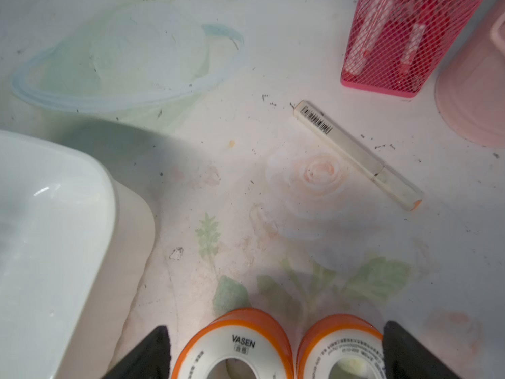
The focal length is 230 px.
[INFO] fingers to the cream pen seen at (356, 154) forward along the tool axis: 0.13 metres
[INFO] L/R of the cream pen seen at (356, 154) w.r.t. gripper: right
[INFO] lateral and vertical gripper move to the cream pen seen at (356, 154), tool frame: right: 0.07 metres; up: 0.03 metres
